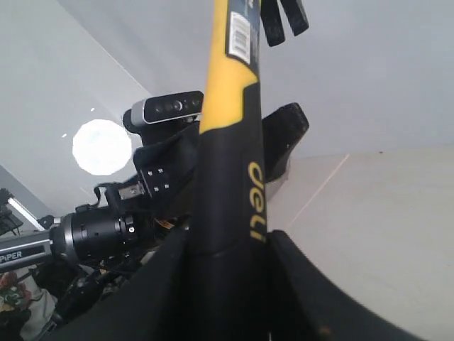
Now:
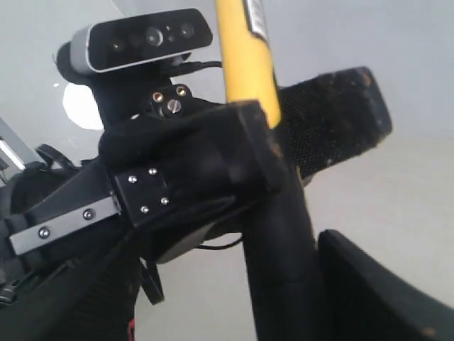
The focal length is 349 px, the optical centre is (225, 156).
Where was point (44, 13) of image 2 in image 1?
[45, 71]
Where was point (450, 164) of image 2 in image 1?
[446, 171]
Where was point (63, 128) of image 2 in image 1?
[73, 179]
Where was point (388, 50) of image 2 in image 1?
[368, 68]
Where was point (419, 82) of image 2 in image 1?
[403, 94]
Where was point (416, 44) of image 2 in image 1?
[393, 59]
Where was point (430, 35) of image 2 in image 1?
[404, 49]
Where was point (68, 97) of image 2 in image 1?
[75, 148]
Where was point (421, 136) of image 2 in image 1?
[415, 145]
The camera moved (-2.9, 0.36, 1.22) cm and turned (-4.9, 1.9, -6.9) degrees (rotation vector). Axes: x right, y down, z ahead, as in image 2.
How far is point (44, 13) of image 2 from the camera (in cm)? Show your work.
Match in image 1: (45, 71)
Lens distortion: small
Without the rotation = (45, 71) rotated by (4.9, -1.9, 6.9) degrees = (39, 14)
Shift in x = 39 - 44 = -5 px, too small to triangulate
Depth by eye ≈ 185.9 cm
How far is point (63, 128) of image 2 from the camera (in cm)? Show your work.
Match in image 1: (73, 179)
Lens distortion: small
Without the rotation = (73, 179) rotated by (4.9, -1.9, 6.9) degrees = (59, 130)
Shift in x = 59 - 63 = -4 px, too small to triangulate
Depth by eye ≈ 202.3 cm
